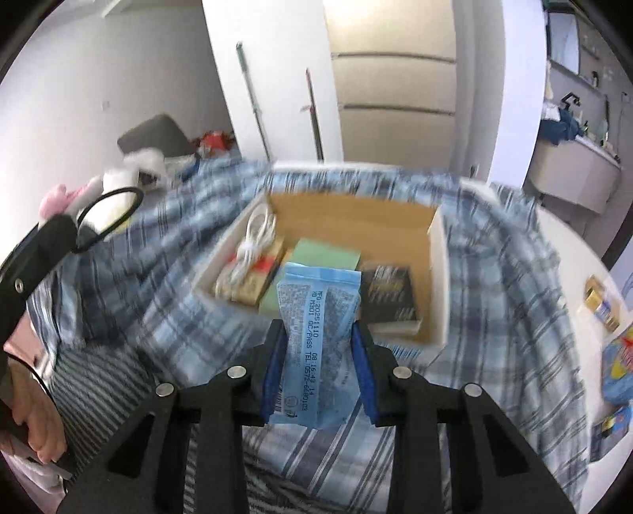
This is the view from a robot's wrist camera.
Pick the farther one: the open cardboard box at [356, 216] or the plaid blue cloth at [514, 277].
the open cardboard box
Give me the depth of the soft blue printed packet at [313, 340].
approx. 9.4 cm
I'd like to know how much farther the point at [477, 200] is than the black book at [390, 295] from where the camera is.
approx. 9.4 cm
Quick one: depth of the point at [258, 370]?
approx. 7.4 cm
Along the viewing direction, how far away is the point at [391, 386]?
approx. 6.9 cm
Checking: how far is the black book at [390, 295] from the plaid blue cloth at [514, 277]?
approx. 16.1 cm
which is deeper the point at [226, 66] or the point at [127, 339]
the point at [226, 66]
